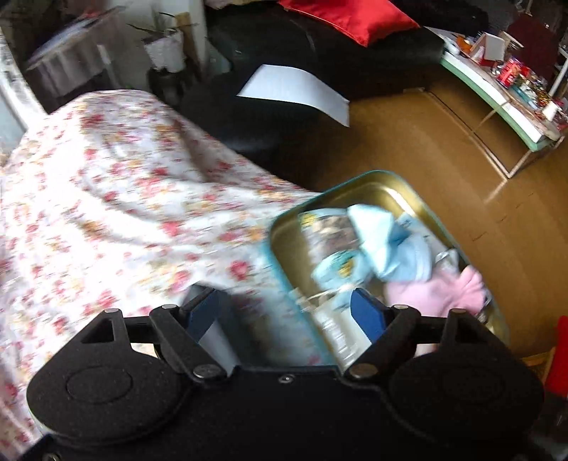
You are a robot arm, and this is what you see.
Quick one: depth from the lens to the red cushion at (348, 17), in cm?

About 63.3 cm

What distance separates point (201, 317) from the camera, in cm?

About 10.7 cm

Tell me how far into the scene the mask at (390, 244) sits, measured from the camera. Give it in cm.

About 21.1 cm

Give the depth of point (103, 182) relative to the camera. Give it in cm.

About 31.7 cm

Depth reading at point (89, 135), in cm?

About 32.8 cm

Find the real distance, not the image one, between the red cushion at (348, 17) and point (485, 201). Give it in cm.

About 79.8 cm

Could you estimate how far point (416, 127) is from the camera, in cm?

About 92.2 cm

